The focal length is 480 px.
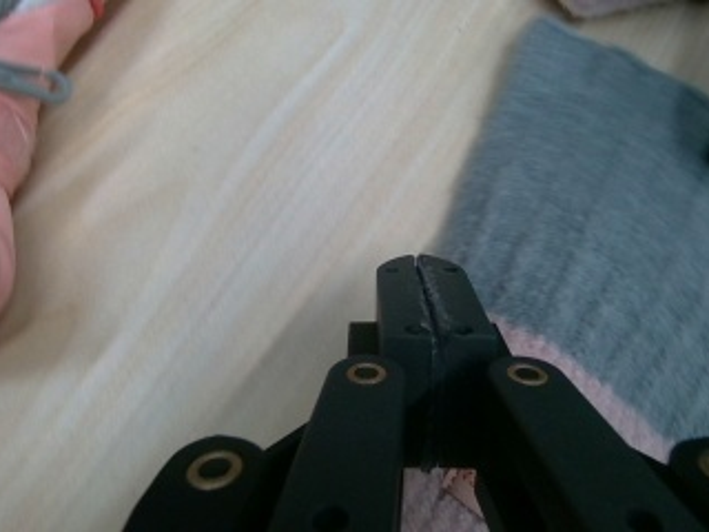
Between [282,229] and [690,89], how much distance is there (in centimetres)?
13.6

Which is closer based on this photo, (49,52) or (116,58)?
(49,52)

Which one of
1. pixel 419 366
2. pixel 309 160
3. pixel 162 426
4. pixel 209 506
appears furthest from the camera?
pixel 309 160

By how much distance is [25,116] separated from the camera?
116 millimetres

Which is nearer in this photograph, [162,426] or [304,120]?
[162,426]

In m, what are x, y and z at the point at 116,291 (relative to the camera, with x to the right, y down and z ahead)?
(-0.061, 0.007, 0.125)

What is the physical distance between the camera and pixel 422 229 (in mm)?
134

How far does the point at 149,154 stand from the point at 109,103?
0.021m

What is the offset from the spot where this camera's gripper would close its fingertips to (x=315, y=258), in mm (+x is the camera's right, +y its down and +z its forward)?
(-25, -10, 17)

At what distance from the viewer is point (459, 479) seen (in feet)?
0.305

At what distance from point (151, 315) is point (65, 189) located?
0.044m

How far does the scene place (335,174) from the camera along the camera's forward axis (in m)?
0.138

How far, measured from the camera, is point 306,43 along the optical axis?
0.495ft

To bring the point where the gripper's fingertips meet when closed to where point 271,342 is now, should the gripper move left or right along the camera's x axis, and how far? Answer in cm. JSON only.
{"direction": "left", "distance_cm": 3.5}

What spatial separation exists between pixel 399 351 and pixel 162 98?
11.1cm

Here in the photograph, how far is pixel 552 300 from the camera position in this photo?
0.423 ft

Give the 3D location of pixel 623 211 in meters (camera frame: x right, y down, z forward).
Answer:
(0.079, -0.016, 0.138)

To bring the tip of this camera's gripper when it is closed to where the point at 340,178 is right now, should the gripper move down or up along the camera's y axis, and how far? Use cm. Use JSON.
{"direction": "up", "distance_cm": 3.2}

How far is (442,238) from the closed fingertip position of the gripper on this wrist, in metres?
0.027

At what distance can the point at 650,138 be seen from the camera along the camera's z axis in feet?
0.473

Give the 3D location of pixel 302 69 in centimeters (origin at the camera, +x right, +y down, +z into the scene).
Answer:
(-1.6, -6.0, 14.8)

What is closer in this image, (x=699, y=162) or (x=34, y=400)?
(x=34, y=400)

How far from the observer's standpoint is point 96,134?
13.8 cm

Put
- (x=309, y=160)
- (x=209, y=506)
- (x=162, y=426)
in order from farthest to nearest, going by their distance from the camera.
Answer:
(x=309, y=160), (x=162, y=426), (x=209, y=506)

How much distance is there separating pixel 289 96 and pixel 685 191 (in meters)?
0.123

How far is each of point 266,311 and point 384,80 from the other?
0.260 feet

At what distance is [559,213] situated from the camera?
13.7 cm
